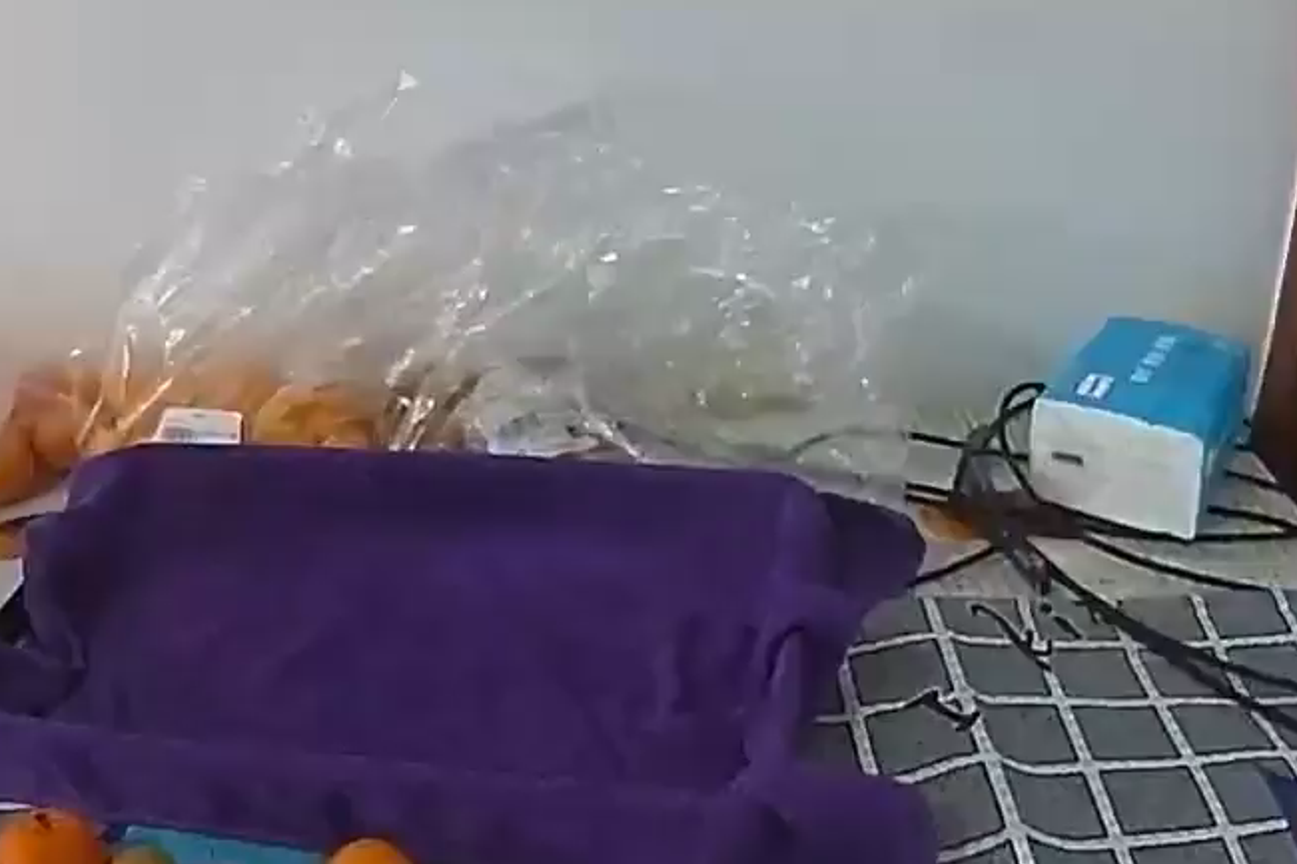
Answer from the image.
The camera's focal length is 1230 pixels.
Not the length, the width: how wide is the blue-and-white box at (1130, 428)?
(A) 4 inches
(B) 2 inches
(C) 7 inches
-> A
What's the as-the-crow-flies distance from the purple towel at (543, 671) to the blue-and-white box at (1130, 428)?
(A) 12 inches
(B) 6 inches
-> A
Need to know the nearer one: the blue-and-white box at (1130, 428) or the purple towel at (543, 671).
(A) the blue-and-white box
(B) the purple towel
-> B
